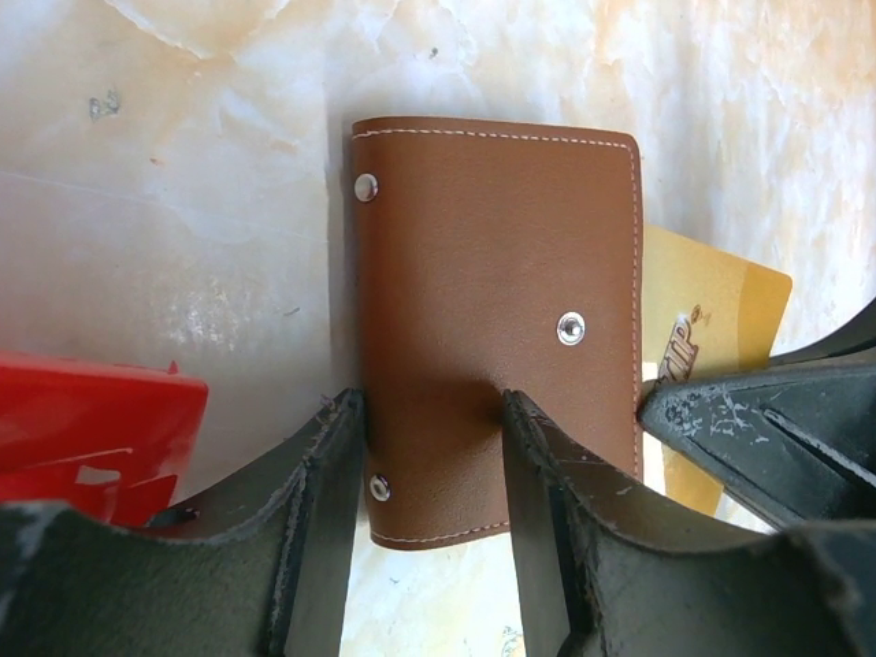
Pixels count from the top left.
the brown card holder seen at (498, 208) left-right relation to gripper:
right
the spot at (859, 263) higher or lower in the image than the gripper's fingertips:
higher
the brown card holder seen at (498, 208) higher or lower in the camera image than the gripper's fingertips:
higher
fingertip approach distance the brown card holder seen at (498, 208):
3 centimetres
